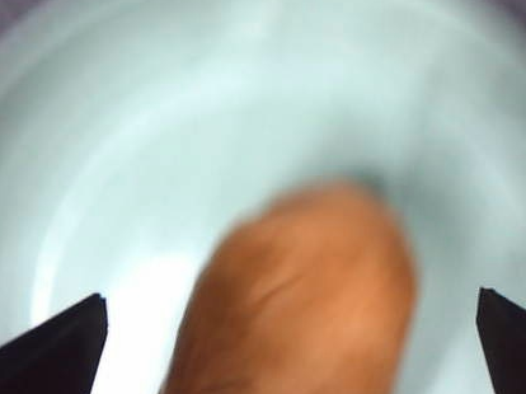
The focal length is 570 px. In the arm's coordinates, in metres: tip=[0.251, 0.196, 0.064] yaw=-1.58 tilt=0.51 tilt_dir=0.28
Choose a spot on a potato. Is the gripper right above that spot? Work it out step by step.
Potato: pixel (286, 347)
Going straight down, the gripper lands at: (296, 311)
Offset right in the image ~ 0.001 m
Offset up in the image ~ -0.004 m
Image right, in the arm's axes = (cos(yaw), sin(yaw)) = (cos(-1.58), sin(-1.58)) = (-0.009, -1.000)
Image up, in the arm's axes = (-sin(yaw), cos(yaw)) = (1.000, -0.009)
Move = offset right * image right + offset up * image up = 0.001 * (-0.009, -1.000) + (-0.004) * (1.000, -0.009) = (-0.004, -0.001) m
New position = tip + move = (0.251, 0.196) + (-0.004, -0.001) = (0.247, 0.195) m
Length of the move = sqrt((-0.004)**2 + (-0.001)**2) = 0.004 m
Lined up (within 0.02 m)? 0.004 < 0.02, so yes
